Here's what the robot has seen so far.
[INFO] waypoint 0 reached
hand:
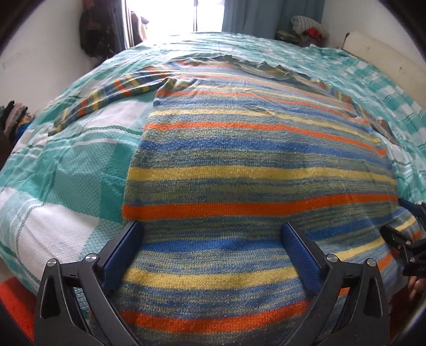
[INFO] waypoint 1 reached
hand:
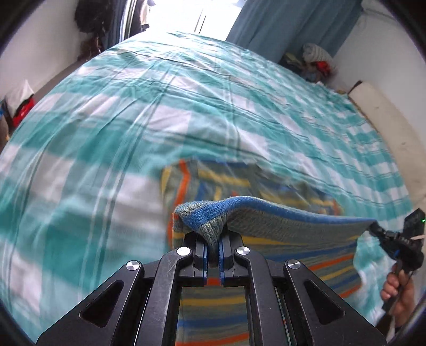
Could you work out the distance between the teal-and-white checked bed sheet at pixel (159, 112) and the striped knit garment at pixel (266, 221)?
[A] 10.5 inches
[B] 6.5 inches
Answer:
[A] 10.5 inches
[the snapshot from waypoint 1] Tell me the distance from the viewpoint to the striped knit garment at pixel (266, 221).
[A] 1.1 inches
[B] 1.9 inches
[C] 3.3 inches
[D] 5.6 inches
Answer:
[D] 5.6 inches
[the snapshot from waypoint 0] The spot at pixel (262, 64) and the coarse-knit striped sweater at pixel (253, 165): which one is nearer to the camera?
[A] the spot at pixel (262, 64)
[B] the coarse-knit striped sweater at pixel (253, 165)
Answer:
[B] the coarse-knit striped sweater at pixel (253, 165)
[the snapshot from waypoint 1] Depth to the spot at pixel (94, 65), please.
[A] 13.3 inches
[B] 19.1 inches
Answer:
[A] 13.3 inches
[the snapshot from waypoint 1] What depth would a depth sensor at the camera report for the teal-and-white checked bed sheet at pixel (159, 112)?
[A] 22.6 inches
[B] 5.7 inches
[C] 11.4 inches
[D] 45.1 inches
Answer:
[C] 11.4 inches
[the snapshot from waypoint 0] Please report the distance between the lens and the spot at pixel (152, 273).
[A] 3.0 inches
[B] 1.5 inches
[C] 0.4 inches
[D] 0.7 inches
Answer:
[A] 3.0 inches
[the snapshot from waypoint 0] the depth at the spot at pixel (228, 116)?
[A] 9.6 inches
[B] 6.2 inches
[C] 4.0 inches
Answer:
[B] 6.2 inches
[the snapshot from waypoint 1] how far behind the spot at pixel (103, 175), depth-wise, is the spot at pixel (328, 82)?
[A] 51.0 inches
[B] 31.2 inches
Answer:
[A] 51.0 inches
